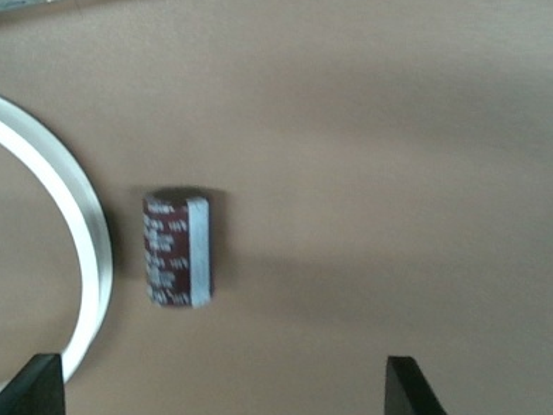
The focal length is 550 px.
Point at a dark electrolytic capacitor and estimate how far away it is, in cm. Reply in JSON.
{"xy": [177, 212], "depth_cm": 22.2}
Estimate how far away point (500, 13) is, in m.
0.225
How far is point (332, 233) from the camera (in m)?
0.252
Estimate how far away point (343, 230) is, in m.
0.252
